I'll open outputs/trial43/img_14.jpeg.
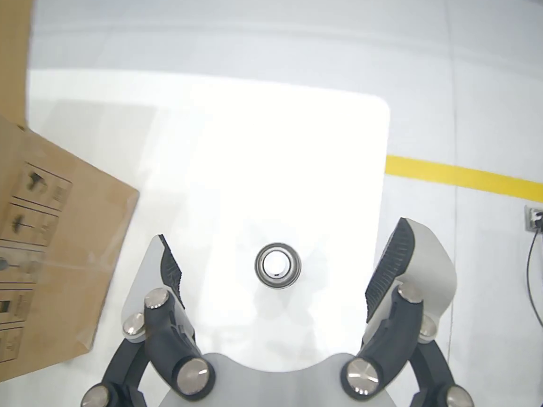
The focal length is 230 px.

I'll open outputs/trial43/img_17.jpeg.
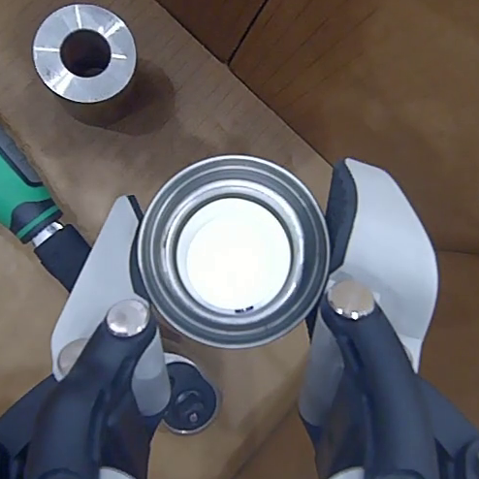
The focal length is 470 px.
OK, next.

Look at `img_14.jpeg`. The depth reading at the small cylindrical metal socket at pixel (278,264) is 19.7 cm.
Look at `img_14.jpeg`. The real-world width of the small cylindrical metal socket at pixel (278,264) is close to 4.2 cm.
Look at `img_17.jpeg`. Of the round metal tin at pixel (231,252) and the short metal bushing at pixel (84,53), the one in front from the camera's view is the round metal tin.
